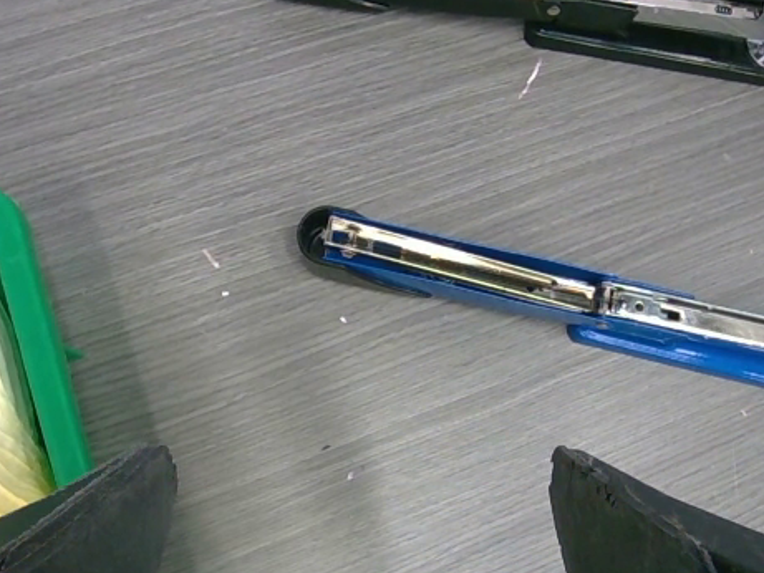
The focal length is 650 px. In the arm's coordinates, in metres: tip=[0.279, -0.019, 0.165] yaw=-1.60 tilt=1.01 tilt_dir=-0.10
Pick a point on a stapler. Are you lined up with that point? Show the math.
Stapler: pixel (688, 27)
Where the gripper would land if lowered straight down: (326, 466)
Offset right in the picture ≈ 0.178 m
Offset up in the picture ≈ 0.216 m
Picture right, in the arm's axes = (cos(yaw), sin(yaw)) = (cos(-1.60), sin(-1.60)) = (-0.029, -1.000)
Picture up, in the arm's axes = (-sin(yaw), cos(yaw)) = (1.000, -0.029)
Move = offset right · picture right + offset up · picture up = 0.178 · (-0.029, -1.000) + 0.216 · (1.000, -0.029) = (0.211, -0.184) m
Target = tip + move = (0.279, -0.019) + (0.211, -0.184) = (0.490, -0.203) m
Distance to move = √(0.211² + (-0.184)²) = 0.280 m
Lined up (within 0.02 m)? 0.280 ≥ 0.02, so no
